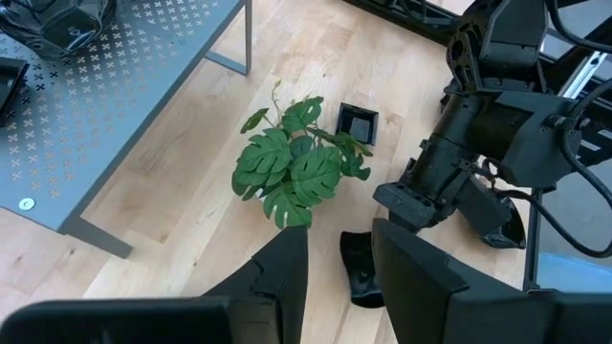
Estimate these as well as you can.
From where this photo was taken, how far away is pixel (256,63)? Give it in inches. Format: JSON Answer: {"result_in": 19.7}
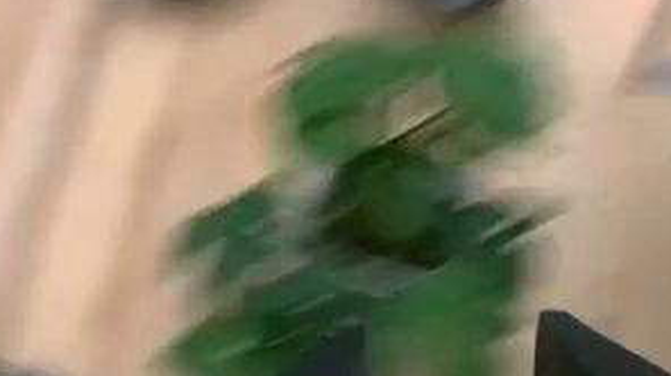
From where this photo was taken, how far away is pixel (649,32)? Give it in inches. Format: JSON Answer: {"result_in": 17.5}
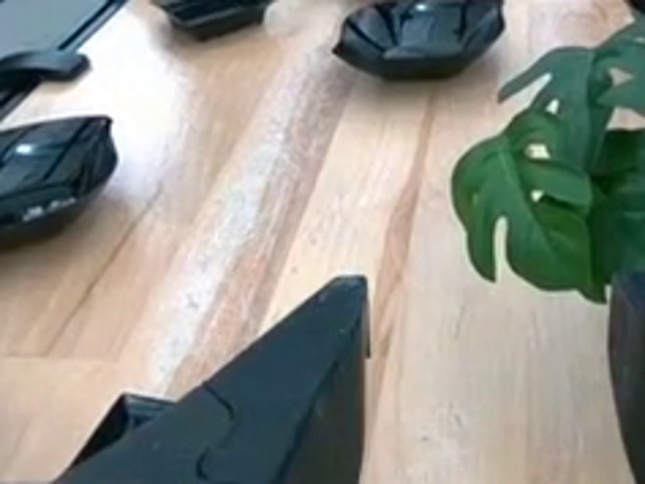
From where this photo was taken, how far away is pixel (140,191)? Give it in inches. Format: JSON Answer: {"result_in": 16.0}
